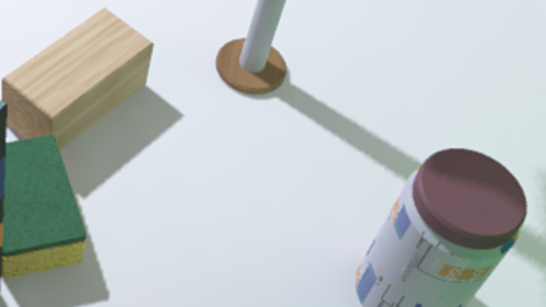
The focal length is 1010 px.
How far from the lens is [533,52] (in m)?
0.936

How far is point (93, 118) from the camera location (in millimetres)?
767

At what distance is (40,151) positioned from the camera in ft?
2.316

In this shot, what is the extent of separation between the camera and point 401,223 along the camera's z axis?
65.9cm
